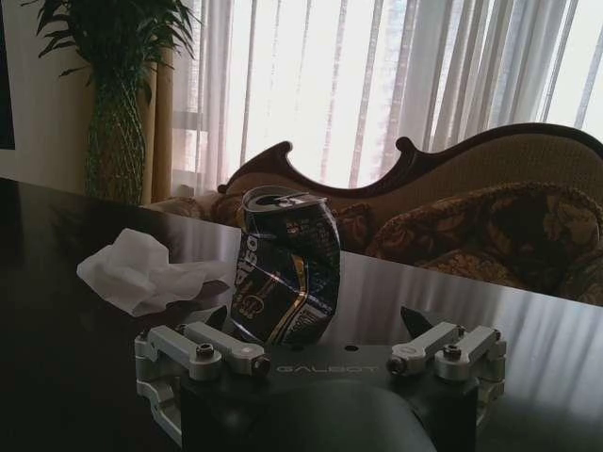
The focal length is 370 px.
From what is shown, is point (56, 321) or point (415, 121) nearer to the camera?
point (56, 321)

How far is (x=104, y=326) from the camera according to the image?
244 mm

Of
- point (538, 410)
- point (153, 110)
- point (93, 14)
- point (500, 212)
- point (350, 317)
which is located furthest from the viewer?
point (153, 110)

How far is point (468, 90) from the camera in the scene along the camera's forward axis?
193.9 centimetres

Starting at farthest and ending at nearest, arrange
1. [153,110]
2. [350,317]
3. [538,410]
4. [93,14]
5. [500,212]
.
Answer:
1. [153,110]
2. [93,14]
3. [500,212]
4. [350,317]
5. [538,410]

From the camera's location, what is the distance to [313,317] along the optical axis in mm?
217

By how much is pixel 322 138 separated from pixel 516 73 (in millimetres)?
1068

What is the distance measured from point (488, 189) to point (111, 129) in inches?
70.95

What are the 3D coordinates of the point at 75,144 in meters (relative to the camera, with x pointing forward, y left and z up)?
(2.575, 1.563, 0.588)

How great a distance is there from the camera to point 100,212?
0.513 m

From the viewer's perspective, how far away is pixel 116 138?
1940 mm

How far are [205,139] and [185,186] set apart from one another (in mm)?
399

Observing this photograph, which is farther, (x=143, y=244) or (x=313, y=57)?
(x=313, y=57)

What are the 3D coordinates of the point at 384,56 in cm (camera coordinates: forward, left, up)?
(204.3, -48.7, 95.9)

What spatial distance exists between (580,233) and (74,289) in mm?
1352

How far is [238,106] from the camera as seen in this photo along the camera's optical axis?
2.409m

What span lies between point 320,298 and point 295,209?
54 millimetres

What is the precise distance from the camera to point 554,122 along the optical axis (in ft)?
5.993

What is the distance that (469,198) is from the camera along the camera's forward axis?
1.291 metres

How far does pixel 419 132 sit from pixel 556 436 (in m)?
2.048

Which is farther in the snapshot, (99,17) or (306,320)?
(99,17)

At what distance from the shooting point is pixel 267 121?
2354 millimetres

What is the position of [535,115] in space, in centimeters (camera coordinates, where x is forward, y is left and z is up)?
(186.4, -121.6, 57.5)
